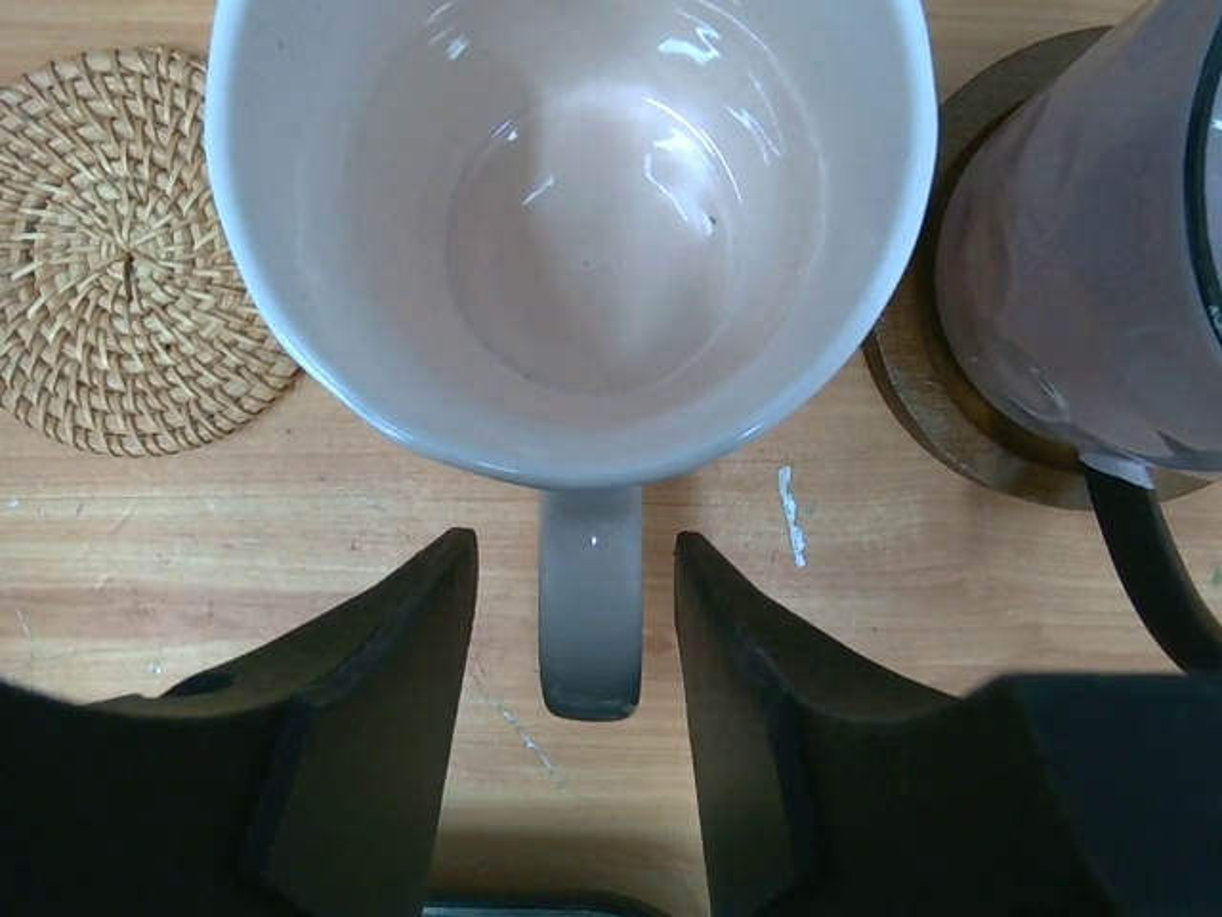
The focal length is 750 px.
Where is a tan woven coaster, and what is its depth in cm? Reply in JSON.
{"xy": [138, 352], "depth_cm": 18.2}
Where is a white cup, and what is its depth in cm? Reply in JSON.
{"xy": [575, 243], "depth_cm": 13.0}
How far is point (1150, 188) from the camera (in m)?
0.09
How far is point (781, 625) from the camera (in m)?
0.10
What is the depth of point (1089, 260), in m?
0.11
